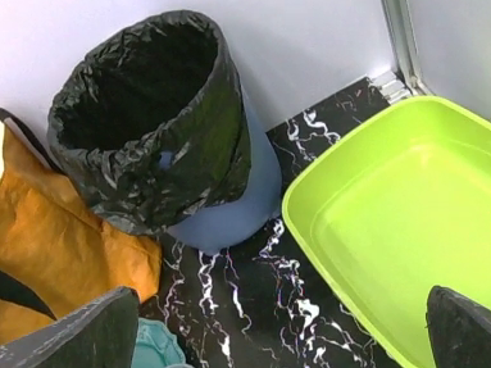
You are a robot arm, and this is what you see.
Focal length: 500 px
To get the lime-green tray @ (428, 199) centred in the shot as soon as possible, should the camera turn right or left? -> Right
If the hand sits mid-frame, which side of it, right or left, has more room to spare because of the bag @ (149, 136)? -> Right
